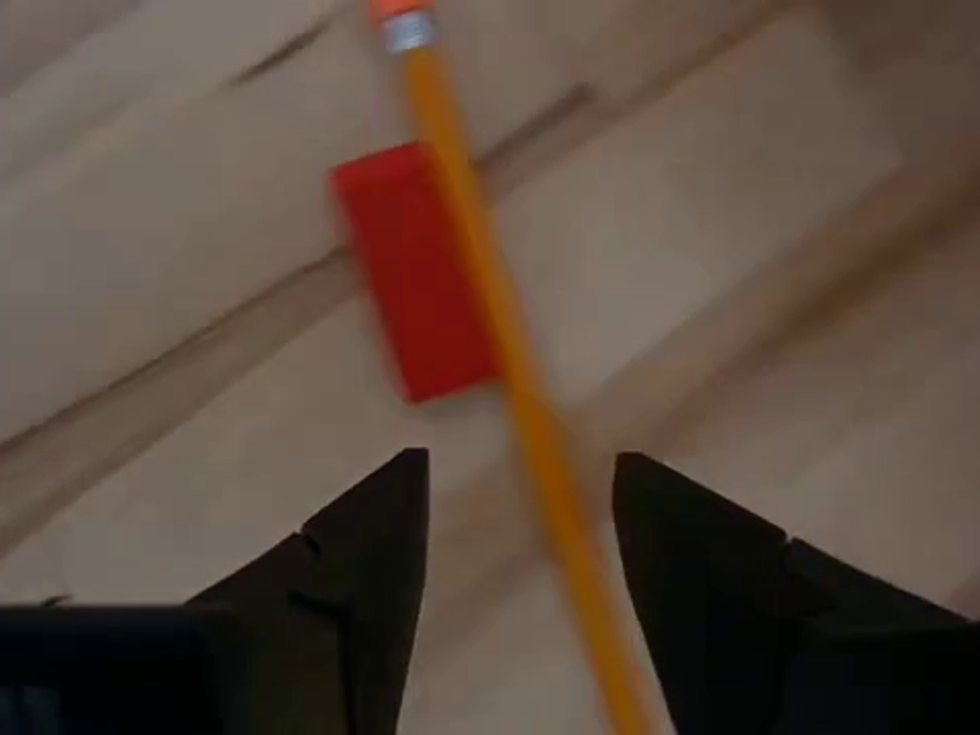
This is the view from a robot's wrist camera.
the tiny red eraser at pixel (411,270) longest visible dimension = 50 millimeters.
estimated width of the tiny red eraser at pixel (411,270) = 18 millimeters.
the tiny red eraser at pixel (411,270) range from camera = 132 millimeters.
distance from the orange pen at pixel (499,348) to the tiny red eraser at pixel (411,270) = 23 millimeters.
